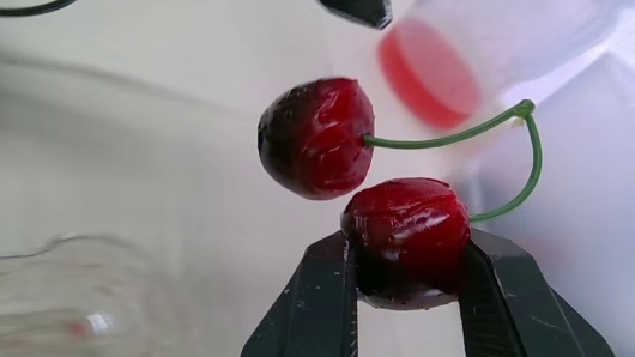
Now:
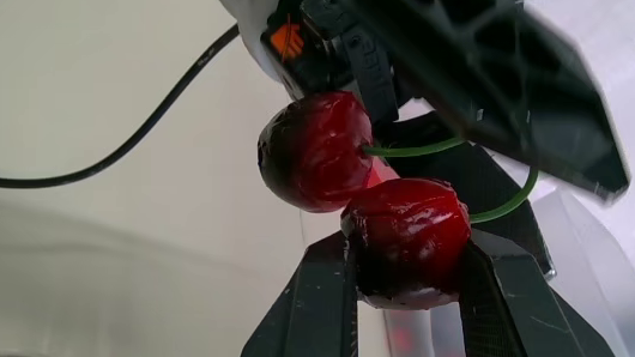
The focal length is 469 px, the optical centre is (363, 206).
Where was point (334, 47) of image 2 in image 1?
moved
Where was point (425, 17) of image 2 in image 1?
moved
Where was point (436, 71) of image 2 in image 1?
moved
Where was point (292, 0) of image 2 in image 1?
out of view
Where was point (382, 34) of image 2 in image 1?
moved
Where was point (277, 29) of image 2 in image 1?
out of view
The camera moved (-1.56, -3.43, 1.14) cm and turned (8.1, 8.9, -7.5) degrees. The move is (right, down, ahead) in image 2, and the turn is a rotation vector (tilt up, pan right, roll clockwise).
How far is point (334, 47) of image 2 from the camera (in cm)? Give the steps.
Same point in image 1: it moved, so can't triangulate
Depth by eye ≈ 12.5 cm
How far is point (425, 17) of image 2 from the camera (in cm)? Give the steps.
Same point in image 1: it moved, so can't triangulate
Depth by eye ≈ 8.5 cm
